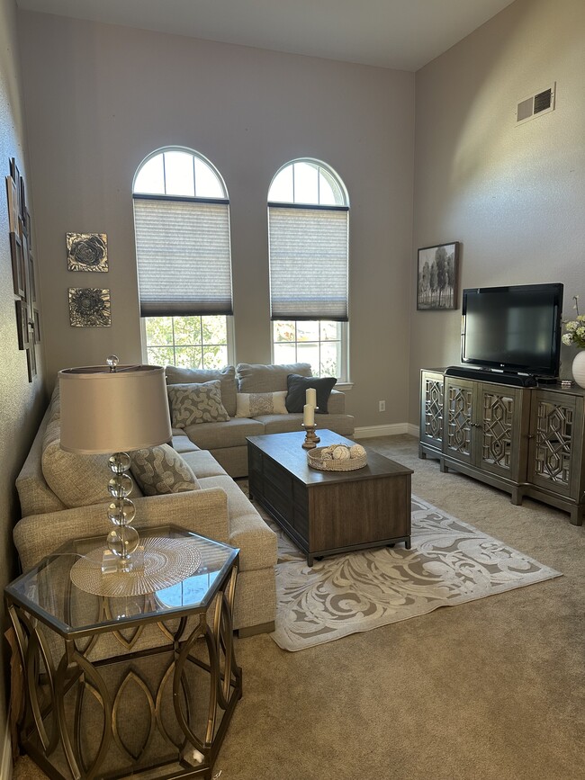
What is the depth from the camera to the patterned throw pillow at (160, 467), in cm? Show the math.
Edge pixels: (130, 472), (193, 472)
True size parallel to the image plane ≈ 26.6 cm
Size in pixels = 193 - 130 = 63 px
Focal length ≈ 540 px
Distance = focal length × true size / size in pixels = 540 × 26.6 / 63 = 228.0 cm
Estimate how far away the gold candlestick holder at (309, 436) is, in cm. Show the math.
Edge pixels: (314, 424), (310, 450)
True size parallel to the image plane ≈ 17.2 cm
Size in pixels = √((314 - 310)² + (450 - 424)²) = 26 px
Distance = focal length × true size / size in pixels = 540 × 17.2 / 26 = 357.2 cm
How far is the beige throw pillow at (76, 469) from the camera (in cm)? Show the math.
Edge pixels: (58, 419), (59, 500)
True size parallel to the image plane ≈ 30.4 cm
Size in pixels = √((59 - 58)² + (500 - 419)²) = 81 px
Distance = focal length × true size / size in pixels = 540 × 30.4 / 81 = 202.7 cm
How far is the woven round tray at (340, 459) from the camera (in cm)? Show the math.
Edge pixels: (307, 459), (367, 457)
True size parallel to the image plane ≈ 34.0 cm
Size in pixels = √((367 - 307)² + (459 - 457)²) = 60 px
Distance = focal length × true size / size in pixels = 540 × 34.0 / 60 = 306.0 cm
